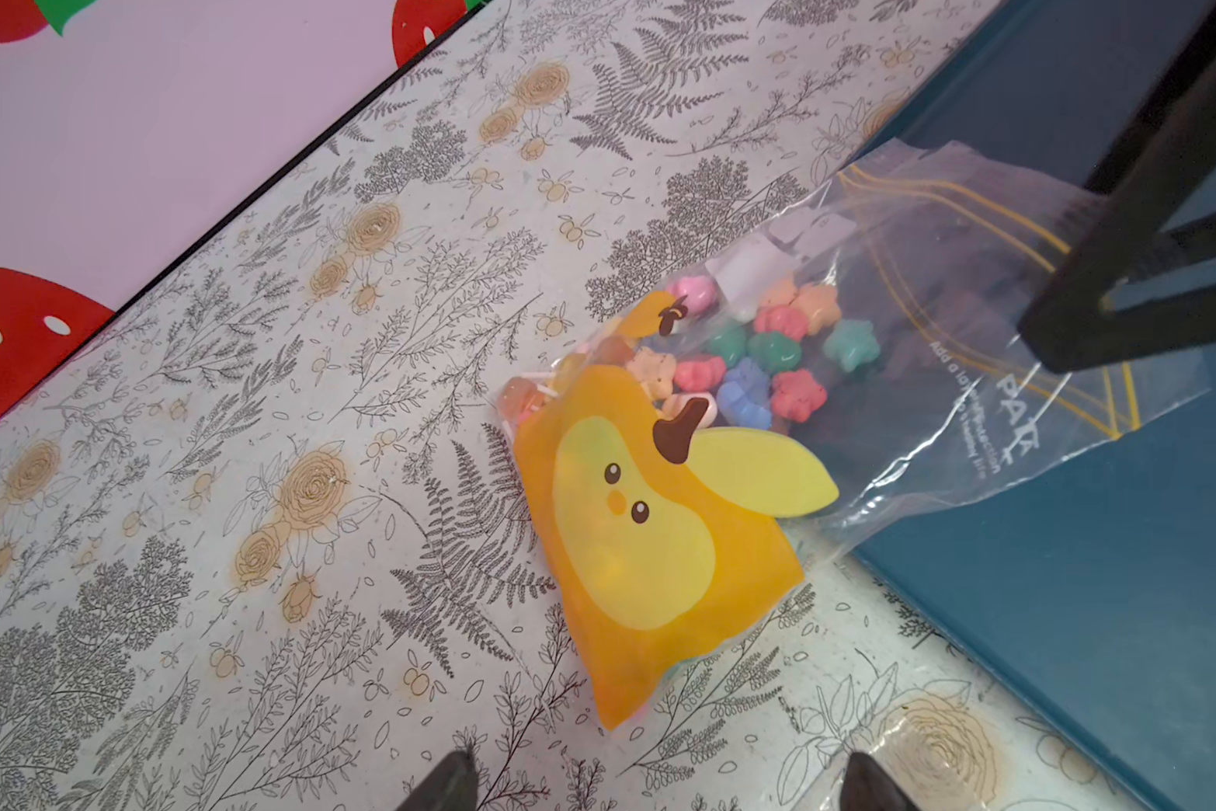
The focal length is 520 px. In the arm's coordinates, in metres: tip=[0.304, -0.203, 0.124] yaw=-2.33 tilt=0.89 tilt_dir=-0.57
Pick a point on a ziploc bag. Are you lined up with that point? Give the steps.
Ziploc bag: at (709, 436)
Spot straight below the gripper: (731, 740)
Error right in the image ≈ 0.004 m
Error up in the image ≈ 0.088 m
Image right, in the arm's axes = (cos(yaw), sin(yaw)) = (cos(-2.33), sin(-2.33)) = (-0.688, -0.725)
Image up, in the arm's axes = (-sin(yaw), cos(yaw)) = (0.725, -0.688)
Move = error right × image right + error up × image up = 0.004 × (-0.688, -0.725) + 0.088 × (0.725, -0.688) = (0.061, -0.063) m
Goal = tip + move = (0.304, -0.203) + (0.061, -0.063) = (0.365, -0.266) m
Distance to move = √(0.061² + (-0.063)²) = 0.088 m
Lined up (within 0.02 m)? 0.088 ≥ 0.02, so no
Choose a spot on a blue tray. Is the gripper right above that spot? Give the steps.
Blue tray: at (1190, 589)
Spot straight below the gripper: (731, 740)
Error right in the image ≈ 0.157 m
Error up in the image ≈ 0.045 m
Image right, in the arm's axes = (cos(yaw), sin(yaw)) = (cos(-2.33), sin(-2.33)) = (-0.688, -0.725)
Image up, in the arm's axes = (-sin(yaw), cos(yaw)) = (0.725, -0.688)
Move = error right × image right + error up × image up = 0.157 × (-0.688, -0.725) + 0.045 × (0.725, -0.688) = (-0.075, -0.145) m
Goal = tip + move = (0.304, -0.203) + (-0.075, -0.145) = (0.229, -0.348) m
Distance to move = √((-0.075)² + (-0.145)²) = 0.163 m
Lined up (within 0.02 m)? 0.163 ≥ 0.02, so no
